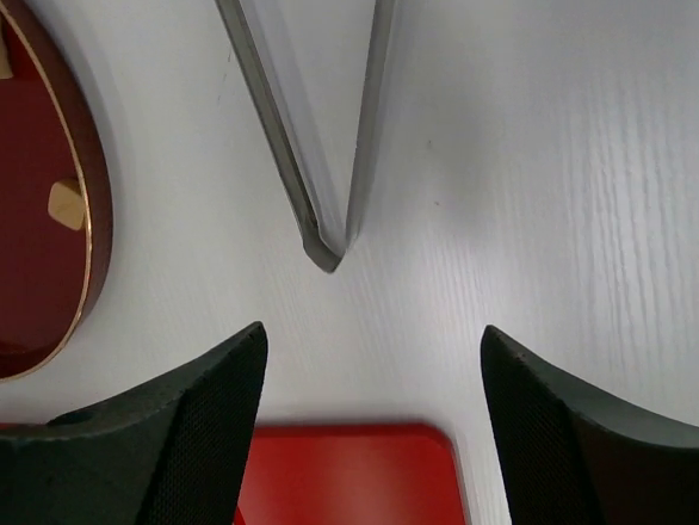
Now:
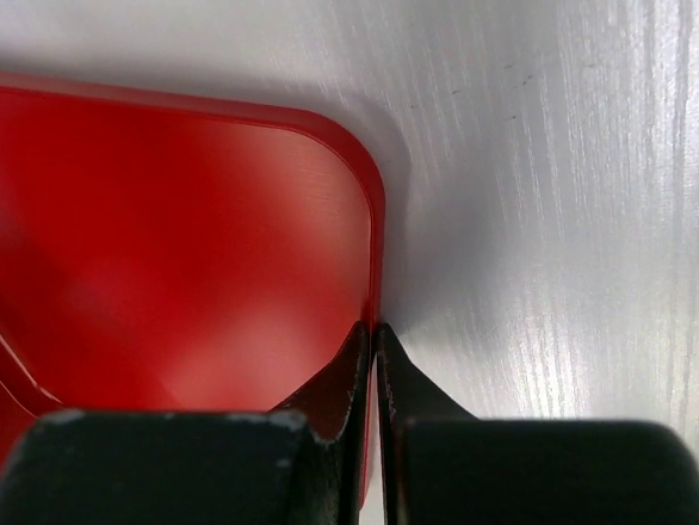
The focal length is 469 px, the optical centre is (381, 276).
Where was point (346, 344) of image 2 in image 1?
on the gripper
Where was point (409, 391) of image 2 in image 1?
on the gripper
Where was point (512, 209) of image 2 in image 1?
[468, 406]
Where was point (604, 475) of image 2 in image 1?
on the gripper
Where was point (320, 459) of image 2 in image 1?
on the gripper
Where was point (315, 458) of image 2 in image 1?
on the gripper
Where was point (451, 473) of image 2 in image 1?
on the gripper
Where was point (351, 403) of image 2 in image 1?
on the gripper
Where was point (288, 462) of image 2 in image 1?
on the gripper
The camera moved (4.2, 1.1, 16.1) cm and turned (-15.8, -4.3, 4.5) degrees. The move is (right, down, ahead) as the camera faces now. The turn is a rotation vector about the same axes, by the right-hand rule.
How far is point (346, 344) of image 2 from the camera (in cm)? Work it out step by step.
Match in image 1: it moves with the camera, so can't triangulate
Depth by eye ≈ 12.6 cm
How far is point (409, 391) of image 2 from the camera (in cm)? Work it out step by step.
Match in image 1: it moves with the camera, so can't triangulate
Depth by eye ≈ 9.2 cm
